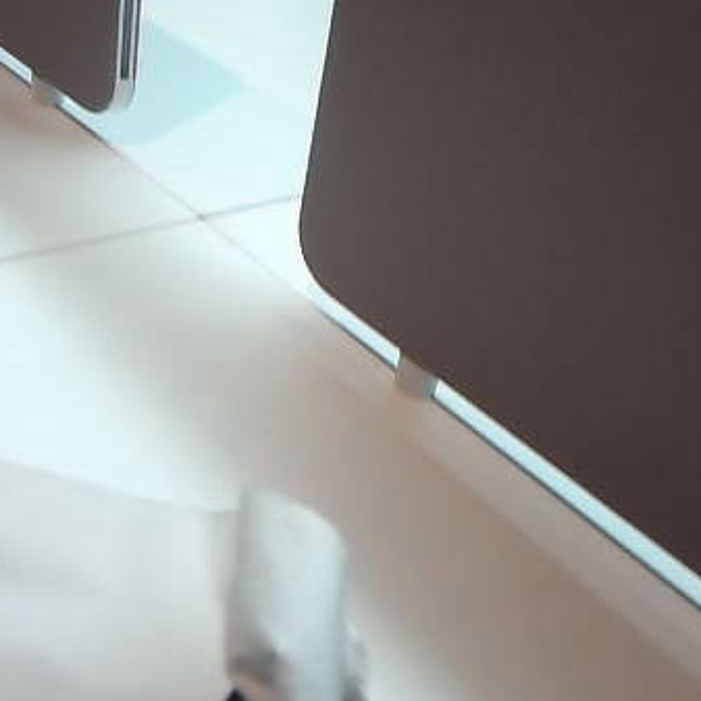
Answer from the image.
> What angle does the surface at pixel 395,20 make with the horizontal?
88 degrees
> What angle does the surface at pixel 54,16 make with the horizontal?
89 degrees
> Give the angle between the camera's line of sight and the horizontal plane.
34 degrees
